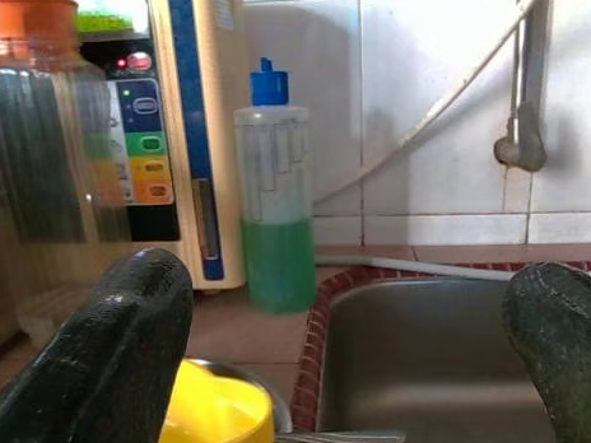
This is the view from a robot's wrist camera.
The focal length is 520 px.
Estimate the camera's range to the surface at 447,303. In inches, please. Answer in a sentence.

The camera is separated from the surface at 447,303 by 20.1 inches.

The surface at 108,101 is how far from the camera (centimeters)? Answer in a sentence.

The depth of the surface at 108,101 is 41.1 centimeters.

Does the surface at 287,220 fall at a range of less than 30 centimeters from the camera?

No.

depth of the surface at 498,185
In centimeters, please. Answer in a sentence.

The range from the camera to the surface at 498,185 is 56.9 centimeters.

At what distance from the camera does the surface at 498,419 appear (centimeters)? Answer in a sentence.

Measured from the camera, the surface at 498,419 is 50.4 centimeters away.

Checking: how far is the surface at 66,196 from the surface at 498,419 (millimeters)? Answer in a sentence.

The distance of the surface at 66,196 from the surface at 498,419 is about 452 millimeters.

